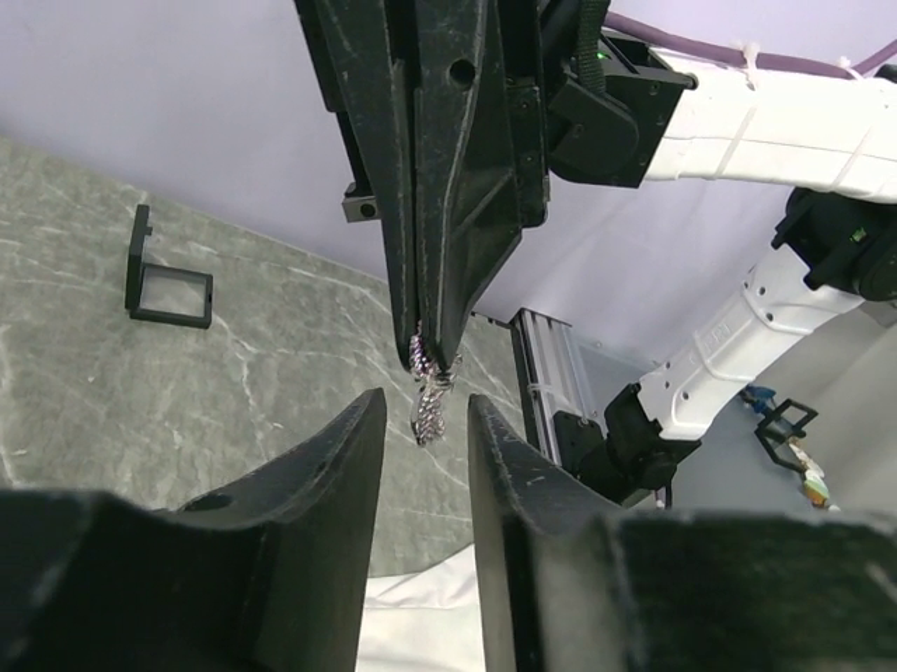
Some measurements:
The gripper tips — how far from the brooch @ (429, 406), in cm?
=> 0.2
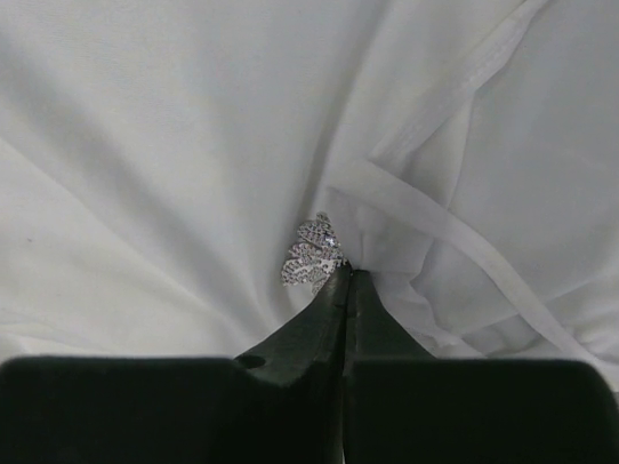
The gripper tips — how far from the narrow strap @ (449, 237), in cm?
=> 3.5
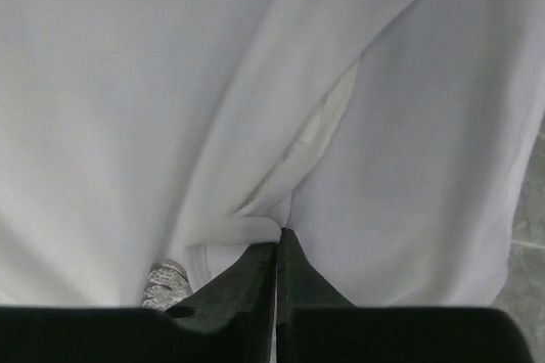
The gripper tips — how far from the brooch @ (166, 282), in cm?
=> 5.0
